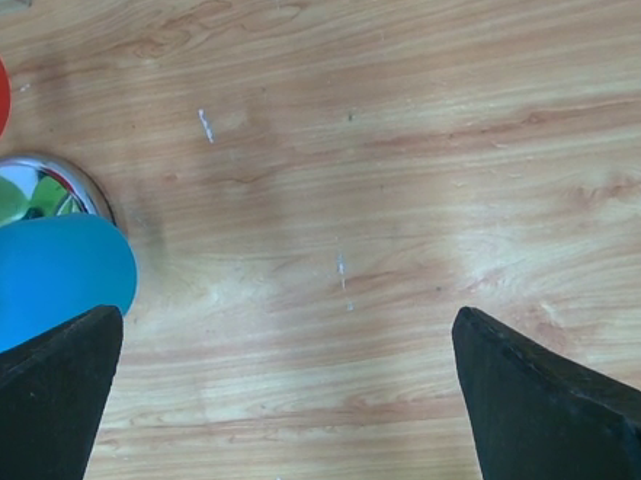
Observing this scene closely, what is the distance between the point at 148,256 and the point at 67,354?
1.086 feet

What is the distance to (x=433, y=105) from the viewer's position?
392mm

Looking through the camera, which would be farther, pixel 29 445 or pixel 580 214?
pixel 580 214

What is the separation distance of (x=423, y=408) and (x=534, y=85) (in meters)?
0.24

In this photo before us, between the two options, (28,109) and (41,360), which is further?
(28,109)

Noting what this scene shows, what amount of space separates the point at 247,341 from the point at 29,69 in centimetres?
27.6

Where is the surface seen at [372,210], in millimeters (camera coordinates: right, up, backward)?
(37, 21, -404)

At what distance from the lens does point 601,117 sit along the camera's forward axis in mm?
373

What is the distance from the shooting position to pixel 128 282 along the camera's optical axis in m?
0.35

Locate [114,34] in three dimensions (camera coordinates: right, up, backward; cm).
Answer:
(-15.8, 15.7, -42.9)

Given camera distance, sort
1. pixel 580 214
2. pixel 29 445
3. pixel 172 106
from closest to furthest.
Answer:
1. pixel 29 445
2. pixel 580 214
3. pixel 172 106

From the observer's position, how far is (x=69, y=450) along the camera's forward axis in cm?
11.6

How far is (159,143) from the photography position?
1.408ft

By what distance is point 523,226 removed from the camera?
0.39 m

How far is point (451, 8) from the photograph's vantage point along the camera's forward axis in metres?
0.39

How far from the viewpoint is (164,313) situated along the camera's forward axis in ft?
1.44

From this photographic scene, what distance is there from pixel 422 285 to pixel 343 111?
5.33 inches

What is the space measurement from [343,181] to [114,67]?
0.20 meters

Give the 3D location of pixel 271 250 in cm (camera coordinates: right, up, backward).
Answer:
(-3.7, -0.8, -41.9)

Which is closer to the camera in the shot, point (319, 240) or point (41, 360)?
point (41, 360)

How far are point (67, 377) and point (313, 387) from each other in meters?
0.32

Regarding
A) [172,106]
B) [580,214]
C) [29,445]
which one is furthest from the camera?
[172,106]

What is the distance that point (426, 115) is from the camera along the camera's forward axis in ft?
1.29
